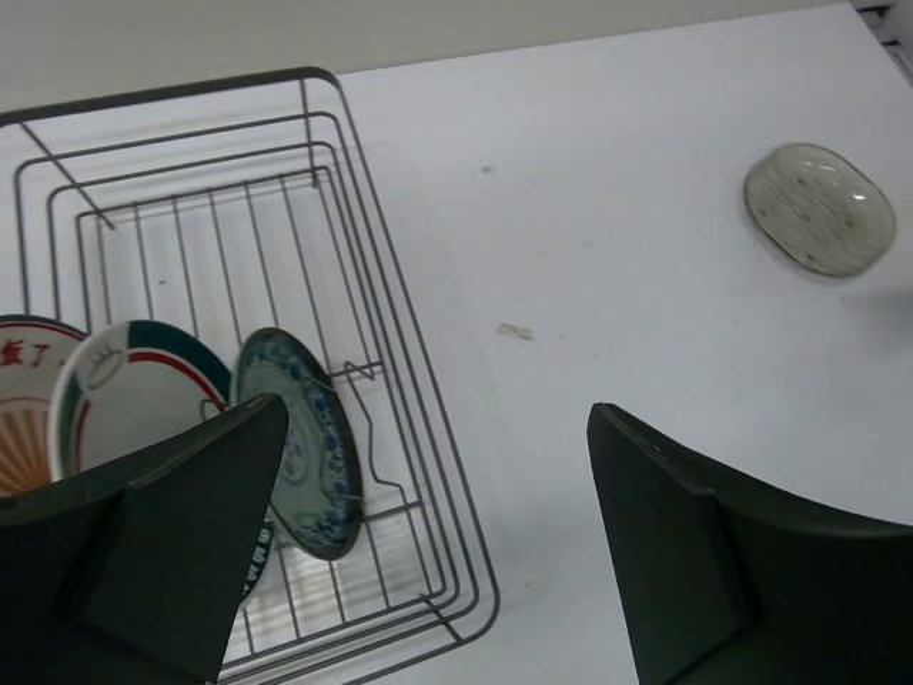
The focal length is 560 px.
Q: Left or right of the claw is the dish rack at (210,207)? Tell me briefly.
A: Left, no doubt.
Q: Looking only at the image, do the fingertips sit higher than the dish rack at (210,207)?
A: No.
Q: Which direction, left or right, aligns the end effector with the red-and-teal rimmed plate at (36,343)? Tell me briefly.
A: I'm going with left.
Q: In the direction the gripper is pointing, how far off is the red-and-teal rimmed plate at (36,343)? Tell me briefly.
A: 11.5 centimetres or so.
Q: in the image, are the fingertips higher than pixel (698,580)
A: Yes.
